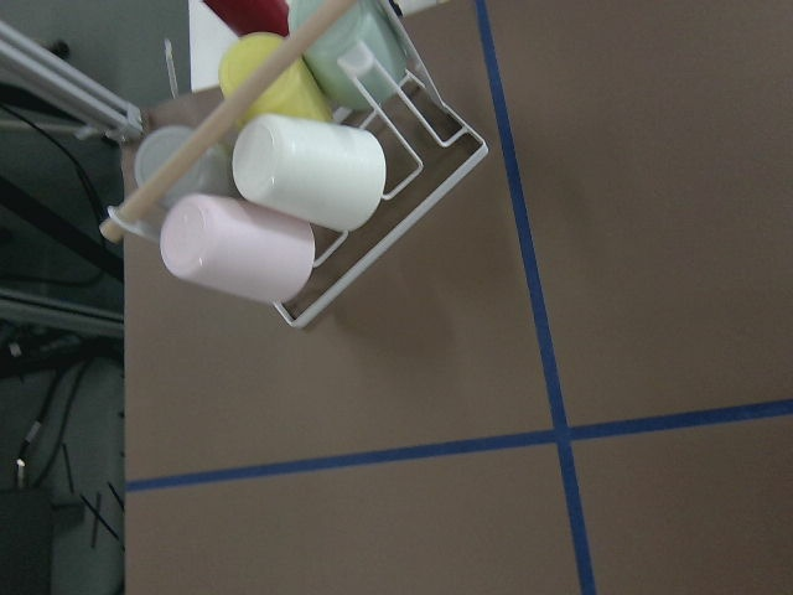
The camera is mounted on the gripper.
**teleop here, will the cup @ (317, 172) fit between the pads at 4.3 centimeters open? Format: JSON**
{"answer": false}

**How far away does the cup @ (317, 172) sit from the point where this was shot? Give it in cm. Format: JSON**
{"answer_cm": 37.1}

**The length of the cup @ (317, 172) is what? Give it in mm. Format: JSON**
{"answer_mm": 101}

